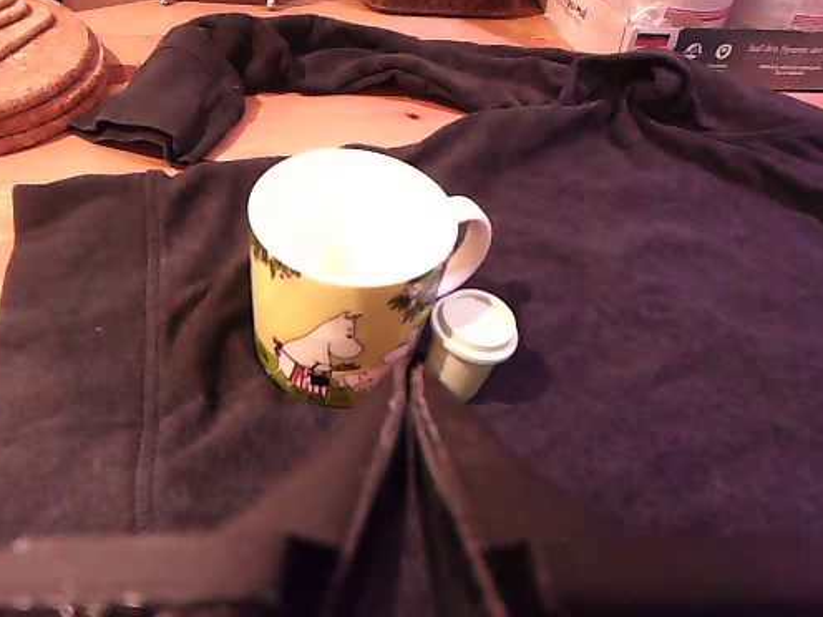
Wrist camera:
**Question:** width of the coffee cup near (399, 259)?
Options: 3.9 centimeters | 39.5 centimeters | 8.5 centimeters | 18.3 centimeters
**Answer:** 8.5 centimeters

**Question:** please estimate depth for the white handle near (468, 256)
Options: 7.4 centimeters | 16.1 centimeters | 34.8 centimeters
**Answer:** 34.8 centimeters

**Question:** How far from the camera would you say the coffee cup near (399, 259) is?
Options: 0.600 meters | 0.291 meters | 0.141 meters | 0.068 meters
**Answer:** 0.291 meters

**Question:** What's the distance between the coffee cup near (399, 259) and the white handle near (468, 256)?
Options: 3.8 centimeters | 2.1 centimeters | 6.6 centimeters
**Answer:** 6.6 centimeters

